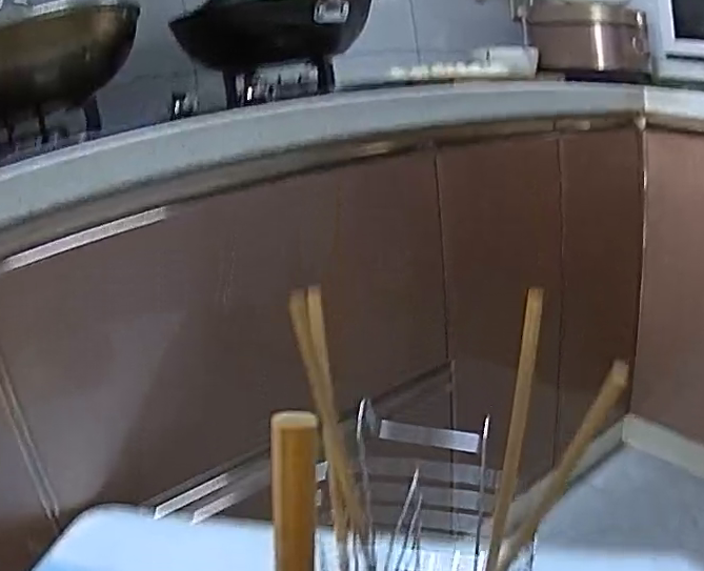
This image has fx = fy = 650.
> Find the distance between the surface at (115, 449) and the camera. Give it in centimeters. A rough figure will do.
59 cm.
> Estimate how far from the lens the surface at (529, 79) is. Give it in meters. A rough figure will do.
1.38 m.
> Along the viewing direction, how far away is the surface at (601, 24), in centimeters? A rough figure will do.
141 cm.
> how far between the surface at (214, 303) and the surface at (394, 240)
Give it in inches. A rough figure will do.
10 in.
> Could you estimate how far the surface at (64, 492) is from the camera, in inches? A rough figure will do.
22 in.
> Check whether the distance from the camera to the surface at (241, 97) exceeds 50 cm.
Yep.
